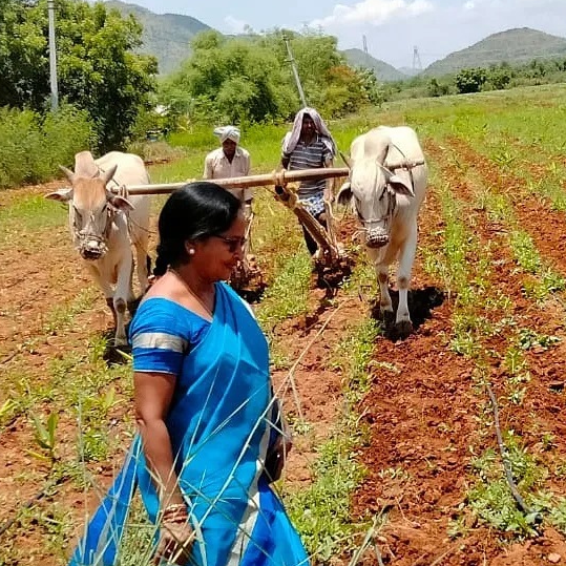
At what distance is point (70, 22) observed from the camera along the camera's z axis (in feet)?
100

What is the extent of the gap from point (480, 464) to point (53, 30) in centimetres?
2416

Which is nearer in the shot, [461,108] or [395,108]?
[461,108]

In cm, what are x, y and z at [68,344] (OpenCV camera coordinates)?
(-198, 58, 751)

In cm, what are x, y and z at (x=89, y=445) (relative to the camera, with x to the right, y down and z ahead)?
(-118, 99, 492)

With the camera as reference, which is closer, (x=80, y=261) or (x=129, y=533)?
(x=129, y=533)

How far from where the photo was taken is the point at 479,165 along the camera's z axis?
635 inches

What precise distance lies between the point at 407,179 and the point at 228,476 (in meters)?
4.50

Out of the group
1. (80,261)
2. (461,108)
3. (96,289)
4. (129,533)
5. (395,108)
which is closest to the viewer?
(129,533)

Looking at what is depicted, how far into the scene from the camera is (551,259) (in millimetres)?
8182

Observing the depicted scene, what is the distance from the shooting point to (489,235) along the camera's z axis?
9.53 meters

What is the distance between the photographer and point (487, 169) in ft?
50.4

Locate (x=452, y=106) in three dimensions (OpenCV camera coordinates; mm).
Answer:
(8554, -8889, 41170)

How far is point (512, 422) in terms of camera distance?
475 centimetres

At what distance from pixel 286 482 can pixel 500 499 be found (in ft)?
3.86

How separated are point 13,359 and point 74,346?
21.5 inches

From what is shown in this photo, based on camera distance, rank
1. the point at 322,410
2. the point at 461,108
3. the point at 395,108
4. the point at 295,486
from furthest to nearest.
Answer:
the point at 395,108
the point at 461,108
the point at 322,410
the point at 295,486

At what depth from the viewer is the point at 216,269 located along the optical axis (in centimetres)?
253

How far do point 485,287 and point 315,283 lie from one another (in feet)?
6.33

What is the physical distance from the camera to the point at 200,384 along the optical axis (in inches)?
94.8

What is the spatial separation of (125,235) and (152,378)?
190 inches

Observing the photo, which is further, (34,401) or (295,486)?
(34,401)

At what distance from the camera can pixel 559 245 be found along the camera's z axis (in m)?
8.74
